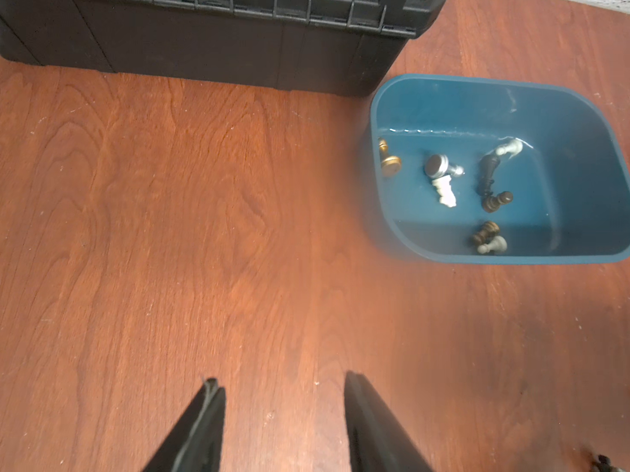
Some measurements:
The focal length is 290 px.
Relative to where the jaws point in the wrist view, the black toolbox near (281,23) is 0.115 meters up.
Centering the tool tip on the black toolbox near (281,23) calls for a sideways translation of 0.006 meters to the left.
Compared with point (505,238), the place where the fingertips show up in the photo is lower.
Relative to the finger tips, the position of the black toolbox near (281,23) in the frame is higher.
